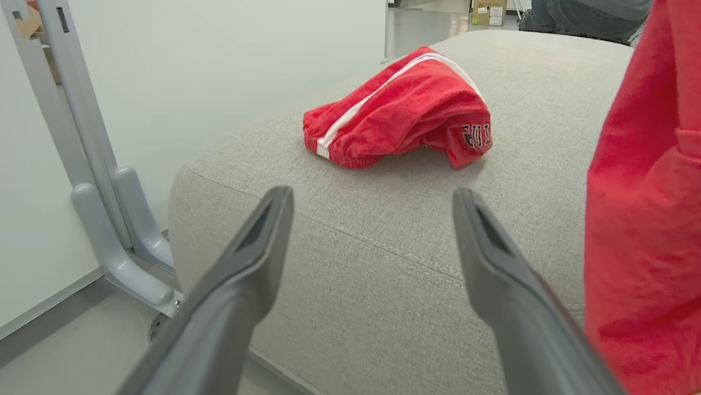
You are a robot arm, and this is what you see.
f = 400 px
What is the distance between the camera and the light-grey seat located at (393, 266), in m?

Its depth is about 0.351 metres.

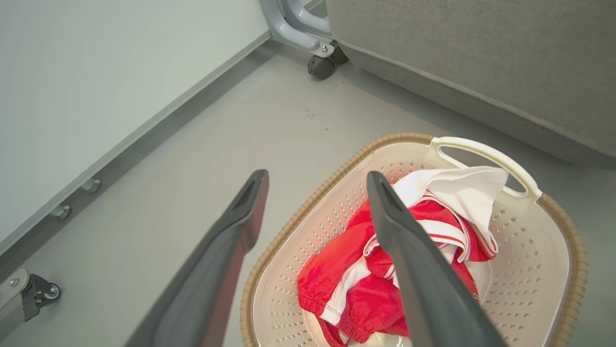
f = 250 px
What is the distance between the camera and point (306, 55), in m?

Its depth is about 0.663 metres.

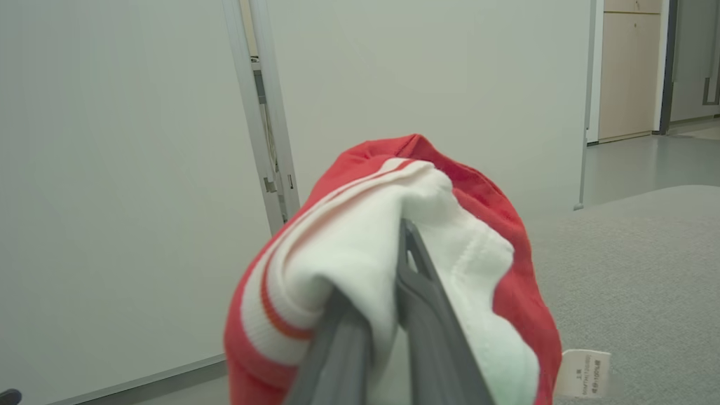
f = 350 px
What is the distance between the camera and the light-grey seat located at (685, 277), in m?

Its depth is about 0.452 metres.

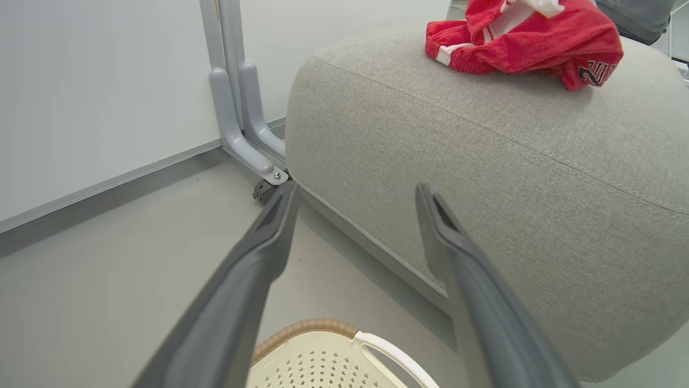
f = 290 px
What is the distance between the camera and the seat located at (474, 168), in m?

Its depth is about 0.295 metres.

